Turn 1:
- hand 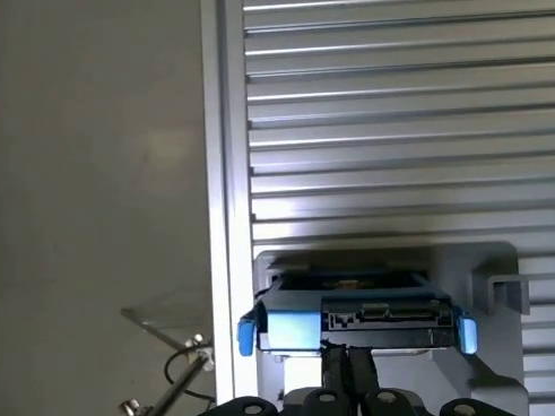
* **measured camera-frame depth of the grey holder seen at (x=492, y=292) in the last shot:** 0.318 m.
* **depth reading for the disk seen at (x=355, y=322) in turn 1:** 0.219 m.
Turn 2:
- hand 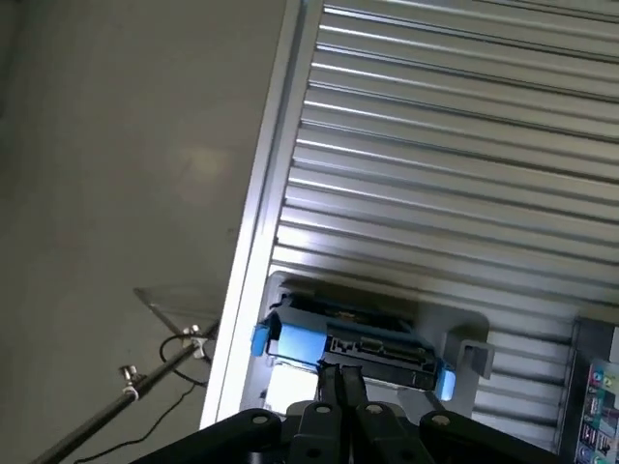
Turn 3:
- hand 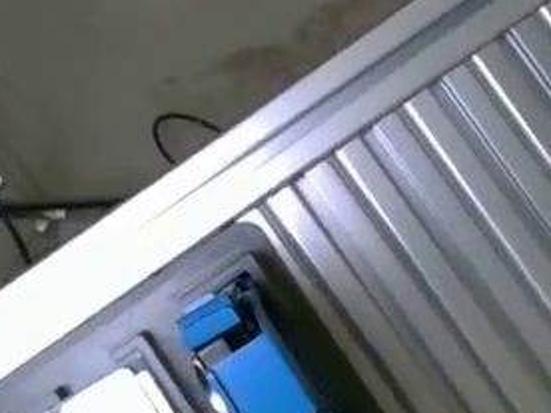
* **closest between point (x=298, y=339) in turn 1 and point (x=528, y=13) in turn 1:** Point (x=298, y=339) in turn 1.
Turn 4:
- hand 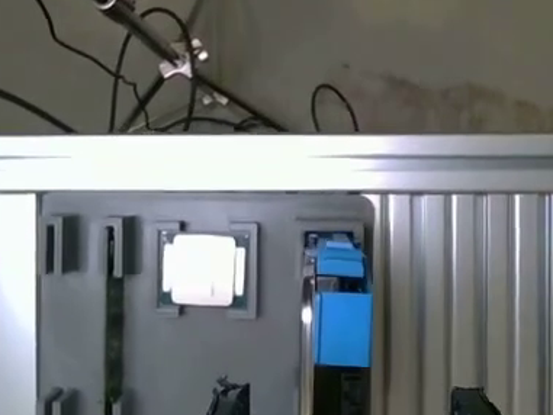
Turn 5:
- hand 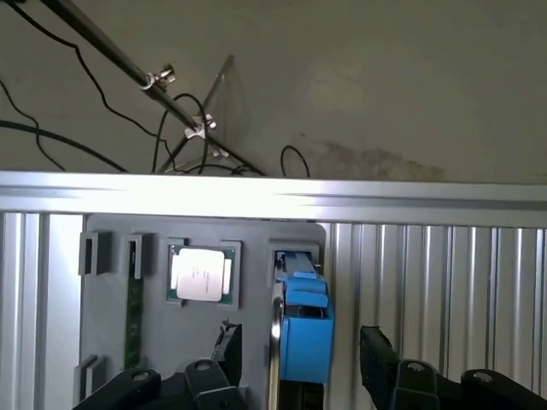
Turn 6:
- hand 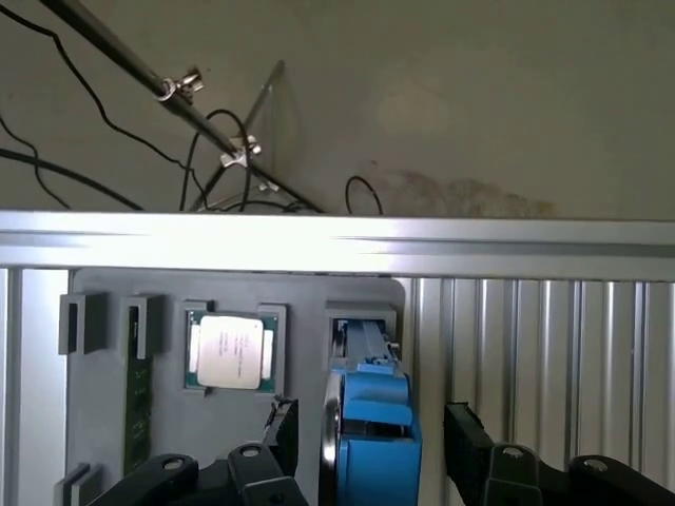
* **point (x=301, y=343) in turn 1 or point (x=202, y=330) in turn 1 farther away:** Point (x=202, y=330) in turn 1.
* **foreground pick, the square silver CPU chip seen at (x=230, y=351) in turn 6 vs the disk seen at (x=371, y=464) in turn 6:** The disk.
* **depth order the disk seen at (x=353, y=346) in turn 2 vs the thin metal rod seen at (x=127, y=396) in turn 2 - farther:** The thin metal rod.
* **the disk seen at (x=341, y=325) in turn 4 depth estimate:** 0.202 m.
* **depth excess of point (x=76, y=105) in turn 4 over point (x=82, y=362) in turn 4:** 0.872 m.
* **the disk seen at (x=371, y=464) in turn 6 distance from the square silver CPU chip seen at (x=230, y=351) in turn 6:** 0.157 m.
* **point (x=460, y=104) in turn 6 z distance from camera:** 1.110 m.
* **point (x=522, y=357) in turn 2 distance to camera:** 0.365 m.
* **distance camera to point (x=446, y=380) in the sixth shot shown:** 0.261 m.
